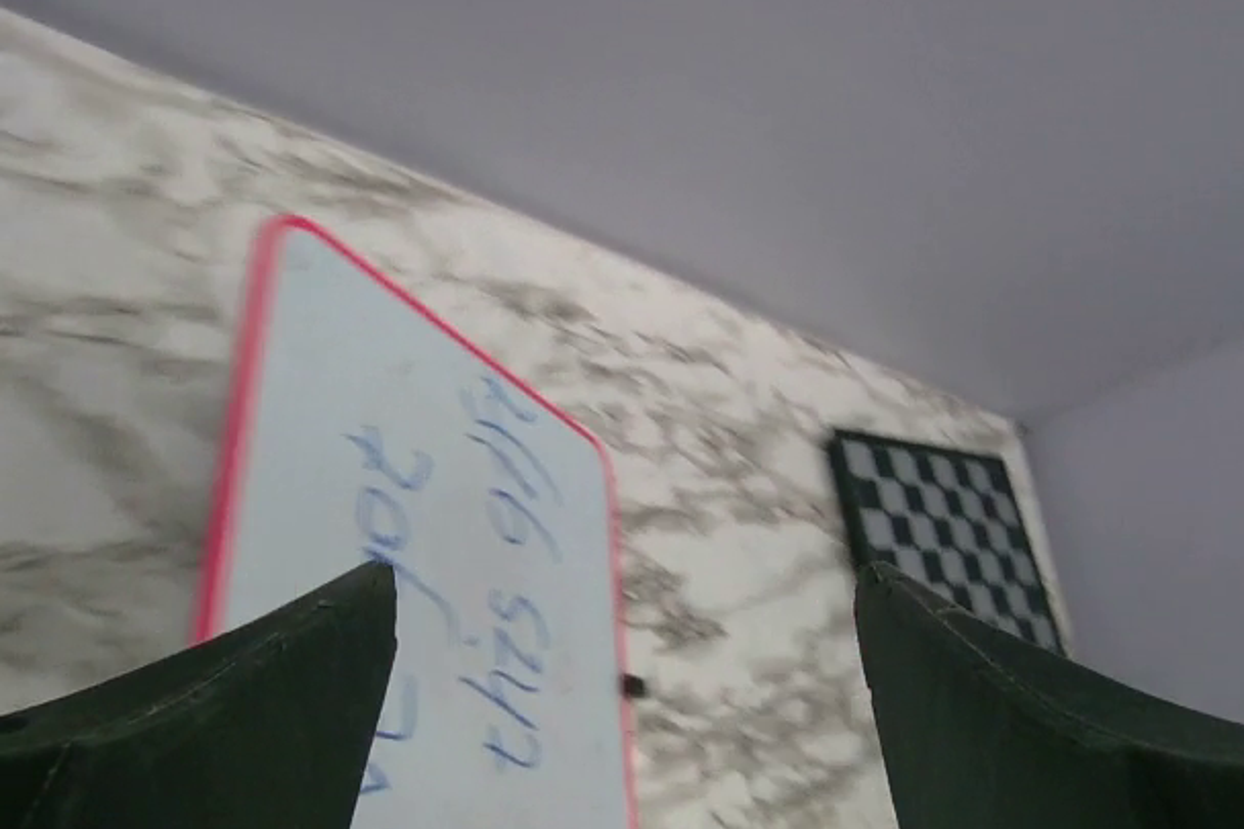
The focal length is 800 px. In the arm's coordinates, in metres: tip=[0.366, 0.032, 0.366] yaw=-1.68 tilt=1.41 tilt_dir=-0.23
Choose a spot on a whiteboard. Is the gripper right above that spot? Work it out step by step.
Whiteboard: pixel (379, 439)
Going straight down, the gripper lands at: (240, 784)
Error right in the picture ≈ 0.002 m
Error up in the picture ≈ 0.131 m
Picture right, in the arm's axes = (cos(yaw), sin(yaw)) = (cos(-1.68), sin(-1.68)) = (-0.109, -0.994)
Picture up, in the arm's axes = (-sin(yaw), cos(yaw)) = (0.994, -0.109)
Move = error right × picture right + error up × picture up = 0.002 × (-0.109, -0.994) + 0.131 × (0.994, -0.109) = (0.130, -0.016) m
New position = tip + move = (0.366, 0.032) + (0.130, -0.016) = (0.496, 0.016) m
Distance to move = √(0.130² + (-0.016)²) = 0.131 m
Lined up (within 0.02 m)? 0.131 ≥ 0.02, so no
